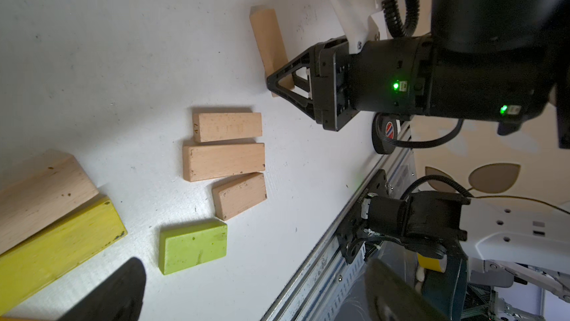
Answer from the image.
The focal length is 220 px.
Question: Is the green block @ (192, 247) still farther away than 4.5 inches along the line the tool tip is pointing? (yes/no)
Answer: No.

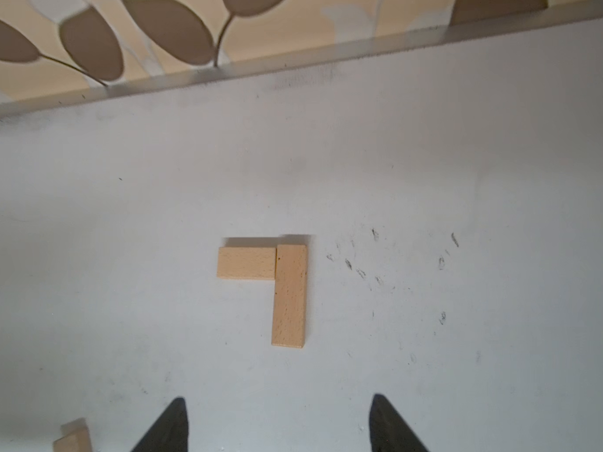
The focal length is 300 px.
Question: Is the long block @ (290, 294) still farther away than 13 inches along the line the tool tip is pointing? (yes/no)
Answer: No.

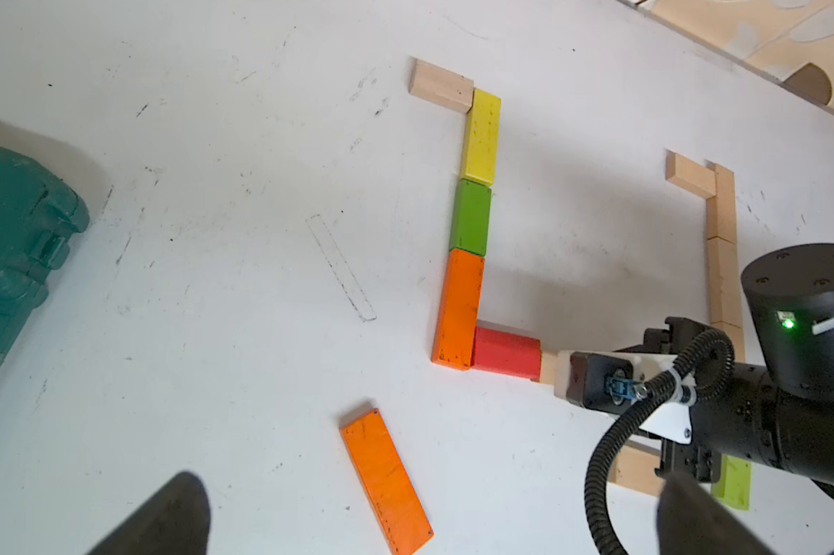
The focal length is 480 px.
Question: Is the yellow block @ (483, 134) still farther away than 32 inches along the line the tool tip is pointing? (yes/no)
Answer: No.

